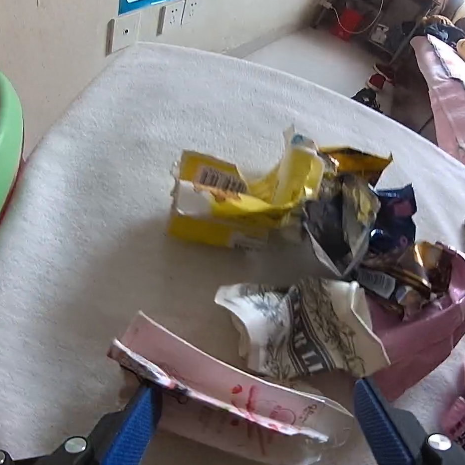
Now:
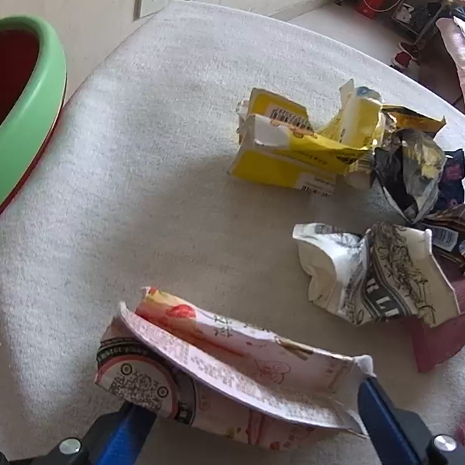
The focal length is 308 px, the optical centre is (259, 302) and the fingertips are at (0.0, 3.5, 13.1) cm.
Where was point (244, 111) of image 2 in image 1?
[177, 172]
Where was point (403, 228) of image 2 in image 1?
[330, 282]
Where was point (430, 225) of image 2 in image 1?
[370, 272]
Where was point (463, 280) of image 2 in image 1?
[401, 326]
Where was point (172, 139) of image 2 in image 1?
[115, 202]
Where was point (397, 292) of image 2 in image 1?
[324, 345]
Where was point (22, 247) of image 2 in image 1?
out of view
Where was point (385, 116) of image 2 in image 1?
[326, 160]
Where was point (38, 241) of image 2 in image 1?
out of view
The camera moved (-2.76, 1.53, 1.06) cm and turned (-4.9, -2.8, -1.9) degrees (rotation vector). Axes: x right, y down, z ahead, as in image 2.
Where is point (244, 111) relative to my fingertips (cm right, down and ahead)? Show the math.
Same point in image 1: (177, 172)
Lens distortion: too large to triangulate
Depth: about 14.4 cm
Right of the camera: about -0.8 cm
Down from the camera: about -10.4 cm
Offset = (right, down, depth) - fingertips = (-0.8, -10.4, 14.4) - (0.0, 3.5, 13.1) = (-0.8, -13.9, 1.3) cm
Would the fingertips close on that exact spot? no
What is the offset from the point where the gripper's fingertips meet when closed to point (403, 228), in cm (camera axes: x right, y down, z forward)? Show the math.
Same point in image 1: (330, 282)
Lens distortion: too large to triangulate
Depth: about 13.6 cm
Right of the camera: about 7.1 cm
Down from the camera: about -3.6 cm
Offset = (right, down, depth) - fingertips = (7.1, -3.6, 13.6) - (0.0, 3.5, 13.1) = (7.1, -7.1, 0.5) cm
Would the fingertips close on that exact spot? no
